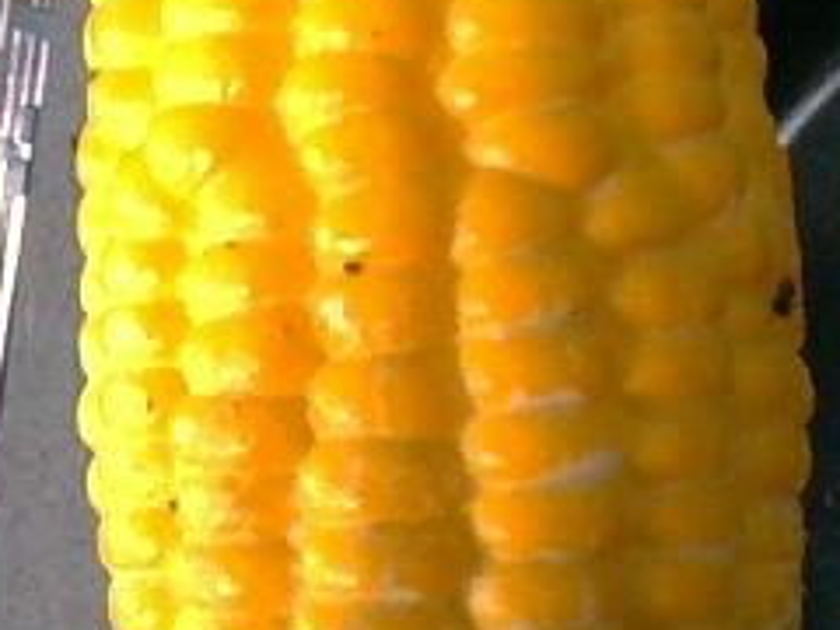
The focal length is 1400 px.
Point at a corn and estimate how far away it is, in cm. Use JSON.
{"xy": [446, 407], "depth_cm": 6.9}
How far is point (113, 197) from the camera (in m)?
0.078
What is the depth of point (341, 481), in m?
0.070
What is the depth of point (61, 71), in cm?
50.3
